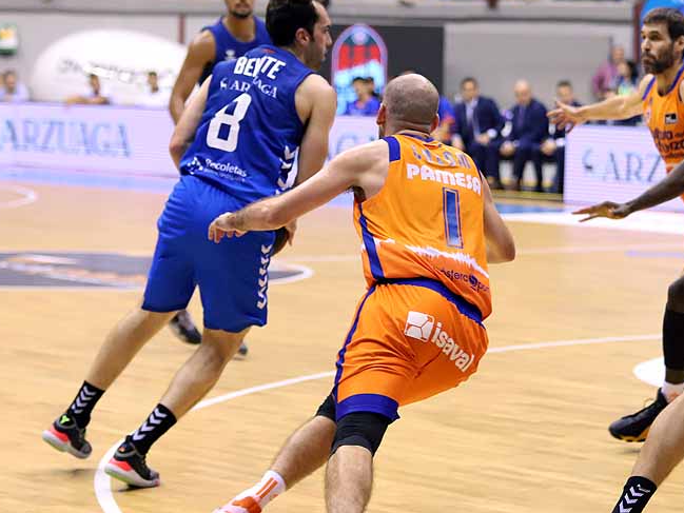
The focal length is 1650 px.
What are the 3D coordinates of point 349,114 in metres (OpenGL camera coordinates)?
(0.10, 1.93, -22.31)

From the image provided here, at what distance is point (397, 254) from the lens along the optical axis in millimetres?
5360

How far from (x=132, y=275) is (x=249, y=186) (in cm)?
658

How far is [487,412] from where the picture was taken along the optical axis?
27.4ft

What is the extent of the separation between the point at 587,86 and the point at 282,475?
2027 cm

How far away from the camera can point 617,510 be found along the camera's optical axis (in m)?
5.51

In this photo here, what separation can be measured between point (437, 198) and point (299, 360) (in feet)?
14.6

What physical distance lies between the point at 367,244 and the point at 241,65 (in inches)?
65.2

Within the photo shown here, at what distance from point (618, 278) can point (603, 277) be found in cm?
12

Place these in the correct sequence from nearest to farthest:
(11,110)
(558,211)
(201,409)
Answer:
1. (201,409)
2. (558,211)
3. (11,110)

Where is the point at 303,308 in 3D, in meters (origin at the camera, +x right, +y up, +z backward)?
(-0.28, -0.37, -11.85)

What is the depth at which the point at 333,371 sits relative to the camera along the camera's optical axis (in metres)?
9.47

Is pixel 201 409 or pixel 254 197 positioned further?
pixel 201 409

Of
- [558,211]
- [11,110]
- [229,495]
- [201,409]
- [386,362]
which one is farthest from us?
[11,110]

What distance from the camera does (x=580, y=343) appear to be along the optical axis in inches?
411

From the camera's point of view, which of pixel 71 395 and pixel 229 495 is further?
pixel 71 395

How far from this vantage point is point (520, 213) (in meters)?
19.1

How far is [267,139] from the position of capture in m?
6.83

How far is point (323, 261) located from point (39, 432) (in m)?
7.02

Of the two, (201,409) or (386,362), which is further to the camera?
(201,409)

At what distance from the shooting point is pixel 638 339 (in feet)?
34.8

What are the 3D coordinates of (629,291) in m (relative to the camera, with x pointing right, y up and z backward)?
(2.26, -0.27, -12.96)

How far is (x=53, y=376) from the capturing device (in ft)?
29.8
